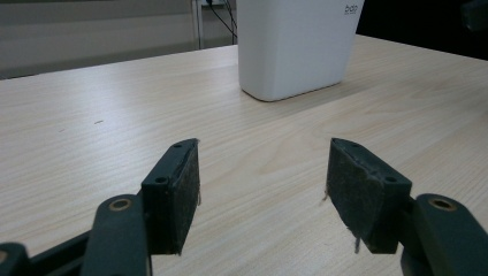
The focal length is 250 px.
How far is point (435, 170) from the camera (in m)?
0.20
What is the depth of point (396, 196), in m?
0.07
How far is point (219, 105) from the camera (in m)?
0.29
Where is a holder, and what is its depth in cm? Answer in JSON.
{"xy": [296, 46], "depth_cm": 26.5}
